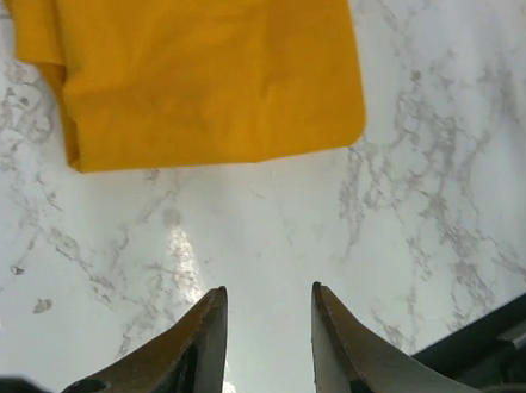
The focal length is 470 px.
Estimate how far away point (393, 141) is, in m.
0.389
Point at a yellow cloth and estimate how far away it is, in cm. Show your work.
Location: (179, 58)
Opposite edges: (31, 61), (357, 61)
Span in pixels = 357 - 31 = 326 px
Actual span ≈ 20.5 cm
Depth = focal length * actual span / span in pixels = 470 * 20.5 / 326 = 29.6 cm
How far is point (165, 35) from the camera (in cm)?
28.5
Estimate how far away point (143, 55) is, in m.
0.281
